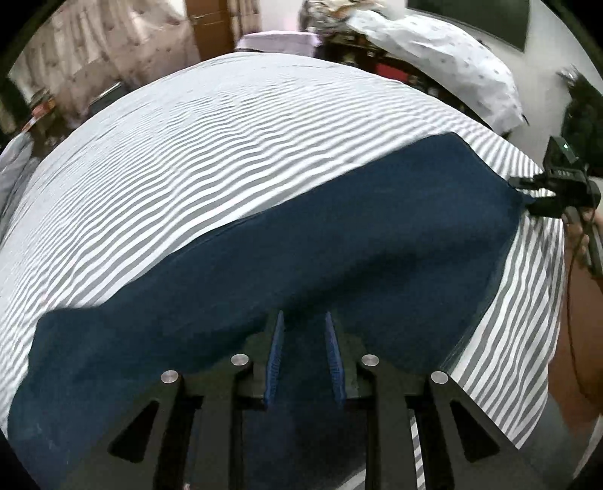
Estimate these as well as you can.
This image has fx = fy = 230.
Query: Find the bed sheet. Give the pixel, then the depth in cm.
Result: (188, 158), 26.8 cm
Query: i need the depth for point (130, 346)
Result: 12.2 cm
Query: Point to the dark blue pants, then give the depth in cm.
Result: (301, 241), 17.5 cm
